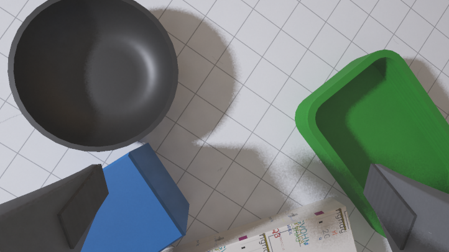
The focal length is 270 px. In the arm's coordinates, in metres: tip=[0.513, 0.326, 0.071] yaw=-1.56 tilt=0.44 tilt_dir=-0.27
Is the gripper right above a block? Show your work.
Block: at (134, 215)
Where the gripper would land: (221, 153)
Error right in the image ~ -0.047 m
Error up in the image ~ -0.022 m
Image right, in the arm's axes = (cos(yaw), sin(yaw)) = (cos(-1.56), sin(-1.56)) = (0.011, -1.000)
Image up, in the arm's axes = (-sin(yaw), cos(yaw)) = (1.000, 0.011)
Move = error right * image right + error up * image up = -0.047 * (0.011, -1.000) + (-0.022) * (1.000, 0.011) = (-0.023, 0.047) m
Goal = tip + move = (0.513, 0.326) + (-0.023, 0.047) = (0.490, 0.373) m
Length of the move = sqrt((-0.023)**2 + 0.047**2) = 0.052 m
Lined up (within 0.02 m)? 0.052 >= 0.02, so no
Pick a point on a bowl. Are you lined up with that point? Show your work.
Bowl: at (92, 70)
Where the gripper would land: (221, 153)
Error right in the image ~ -0.083 m
Error up in the image ~ 0.057 m
Image right, in the arm's axes = (cos(yaw), sin(yaw)) = (cos(-1.56), sin(-1.56)) = (0.011, -1.000)
Image up, in the arm's axes = (-sin(yaw), cos(yaw)) = (1.000, 0.011)
Move = error right * image right + error up * image up = -0.083 * (0.011, -1.000) + 0.057 * (1.000, 0.011) = (0.056, 0.084) m
Goal = tip + move = (0.513, 0.326) + (0.056, 0.084) = (0.569, 0.410) m
Length of the move = sqrt(0.056**2 + 0.084**2) = 0.101 m
Lined up (within 0.02 m)? 0.101 >= 0.02, so no
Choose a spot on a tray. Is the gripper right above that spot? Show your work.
Tray: at (384, 131)
Where the gripper would land: (221, 153)
Error right in the image ~ 0.120 m
Error up in the image ~ 0.016 m
Image right, in the arm's axes = (cos(yaw), sin(yaw)) = (cos(-1.56), sin(-1.56)) = (0.011, -1.000)
Image up, in the arm's axes = (-sin(yaw), cos(yaw)) = (1.000, 0.011)
Move = error right * image right + error up * image up = 0.120 * (0.011, -1.000) + 0.016 * (1.000, 0.011) = (0.017, -0.120) m
Goal = tip + move = (0.513, 0.326) + (0.017, -0.120) = (0.530, 0.206) m
Length of the move = sqrt(0.017**2 + (-0.120)**2) = 0.121 m
Lined up (within 0.02 m)? 0.121 >= 0.02, so no
